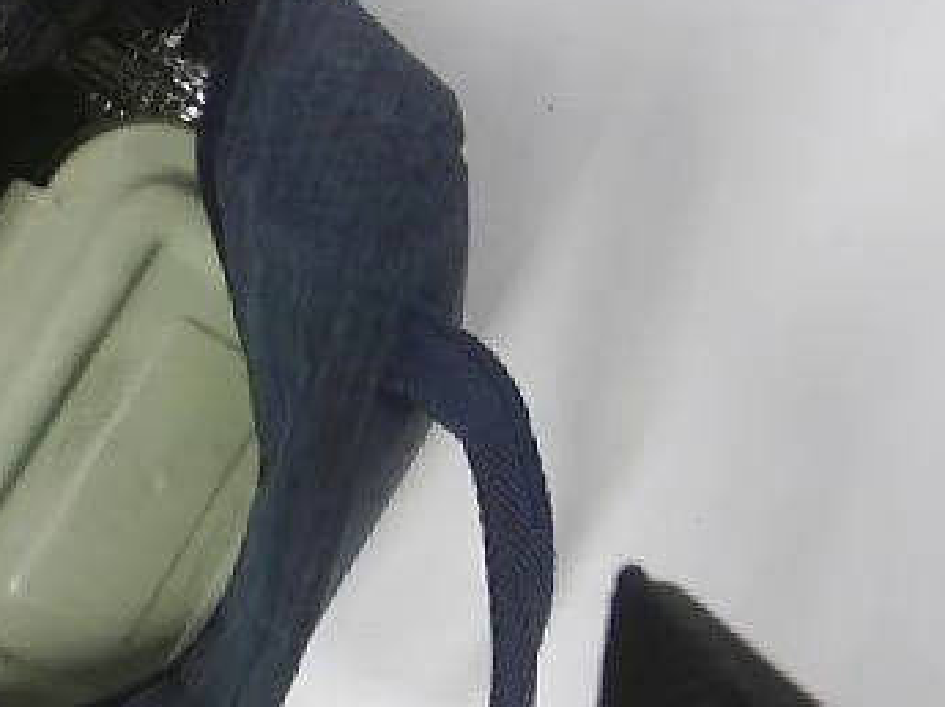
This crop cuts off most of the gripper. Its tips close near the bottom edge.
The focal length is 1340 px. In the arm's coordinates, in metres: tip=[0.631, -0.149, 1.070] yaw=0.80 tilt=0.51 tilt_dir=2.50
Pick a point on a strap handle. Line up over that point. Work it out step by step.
Strap handle: pixel (447, 376)
Where the gripper would land: (320, 585)
Error right in the image ≈ 0.025 m
Error up in the image ≈ 0.039 m
Image right, in the arm's axes = (cos(yaw), sin(yaw)) = (cos(0.80), sin(0.80)) = (0.697, 0.717)
Image up, in the arm's axes = (-sin(yaw), cos(yaw)) = (-0.717, 0.697)
Move = error right × image right + error up × image up = 0.025 × (0.697, 0.717) + 0.039 × (-0.717, 0.697) = (-0.011, 0.045) m
Target = tip + move = (0.631, -0.149) + (-0.011, 0.045) = (0.620, -0.104) m
Distance to move = √((-0.011)² + 0.045²) = 0.046 m
Already lined up (within 0.02 m)? 0.046 ≥ 0.02, so no
